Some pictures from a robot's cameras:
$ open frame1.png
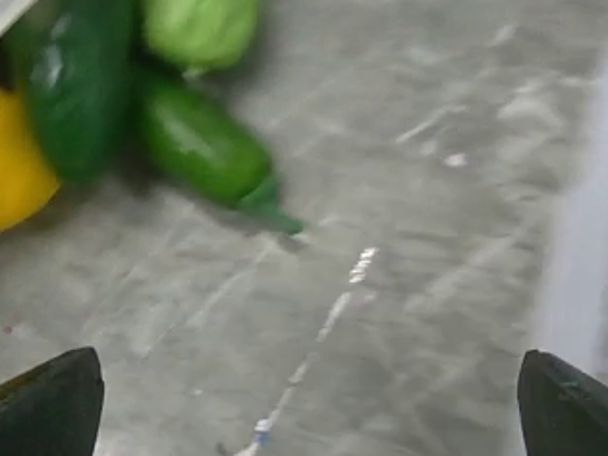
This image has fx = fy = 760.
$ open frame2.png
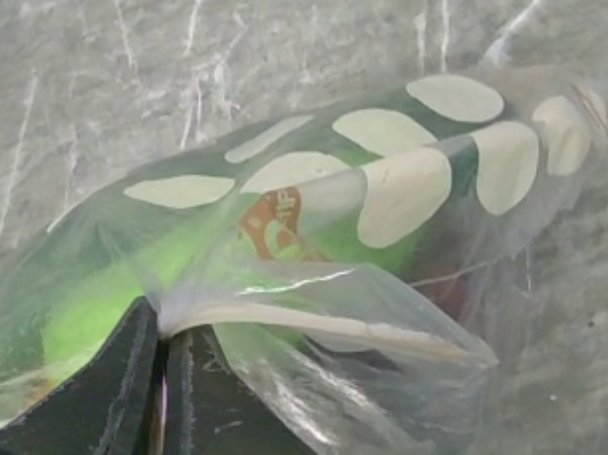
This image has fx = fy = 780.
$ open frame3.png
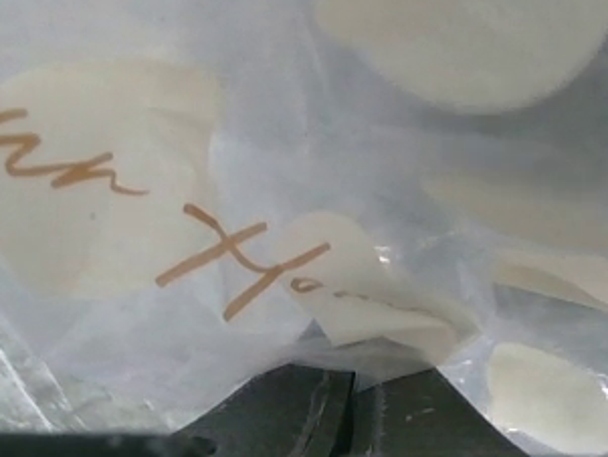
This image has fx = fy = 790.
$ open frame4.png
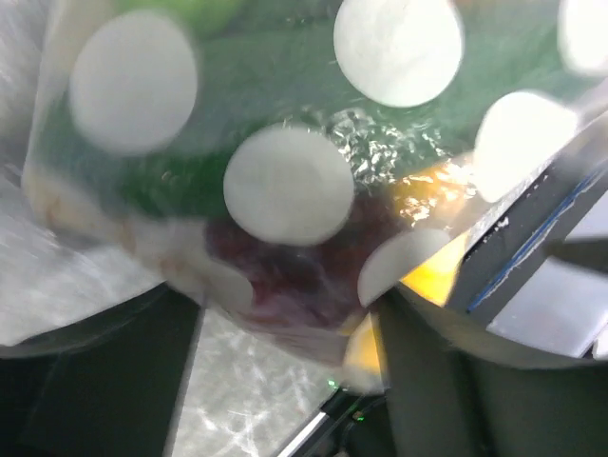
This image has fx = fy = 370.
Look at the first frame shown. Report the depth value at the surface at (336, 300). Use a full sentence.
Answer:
The distance from the camera to the surface at (336, 300) comes out to 0.278 meters.
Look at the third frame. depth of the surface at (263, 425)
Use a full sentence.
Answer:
From the lens, the surface at (263, 425) is about 0.084 meters away.
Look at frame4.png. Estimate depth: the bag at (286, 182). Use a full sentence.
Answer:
The bag at (286, 182) lies at roughly 0.096 meters from the camera.
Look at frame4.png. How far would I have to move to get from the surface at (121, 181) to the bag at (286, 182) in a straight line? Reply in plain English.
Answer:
Straight-line distance, the surface at (121, 181) to the bag at (286, 182): 0.043 meters.
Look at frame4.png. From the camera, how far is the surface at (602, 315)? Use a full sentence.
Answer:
The distance from the camera to the surface at (602, 315) is 0.636 meters.
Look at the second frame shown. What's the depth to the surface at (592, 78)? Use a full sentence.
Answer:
The camera sees the surface at (592, 78) at a depth of 0.427 meters.
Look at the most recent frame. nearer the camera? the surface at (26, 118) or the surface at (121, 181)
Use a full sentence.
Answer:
Between the surface at (26, 118) and the surface at (121, 181), the one that comes first in depth is the surface at (121, 181).
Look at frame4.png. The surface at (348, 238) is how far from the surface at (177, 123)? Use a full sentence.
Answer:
A straight line from the surface at (177, 123) to the surface at (348, 238) would be 0.054 meters long.
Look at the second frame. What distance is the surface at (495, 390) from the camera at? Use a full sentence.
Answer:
Relative to the camera, the surface at (495, 390) sits at a depth of 0.415 meters.
